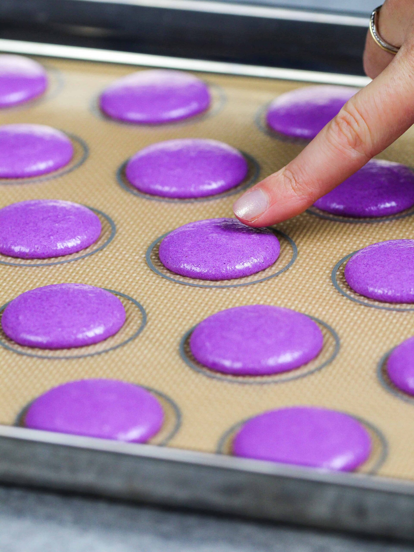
How much is the distance from the purple macaron batter round at pixel <98, 410> to the gold ring at pixel <377, 34> (centimeters)? Number only.
19.3
farther from camera: the gold ring at pixel <377, 34> or the spot at pixel <348, 314>?
gold ring at pixel <377, 34>
what is the distance from camera to the spot at pixel <62, 4> minus the distance to the spot at pixel <322, 281>
In centimeters, please. Number only.
13.9
Give the depth of the purple macaron batter round at pixel <98, 410> relative to the camera. In centimeters, please. Number only.
33.4
So how far away from us is the spot at pixel <85, 75> in this picture (centimeters)? Number only.
53.7
how far apart the spot at pixel <85, 75> and the spot at pixel <62, 4>
In centimeters, please. Number only.
3.2
From the spot at pixel <322, 281>, how far is the spot at pixel <348, 314> (centimeters)? Number only.
1.9
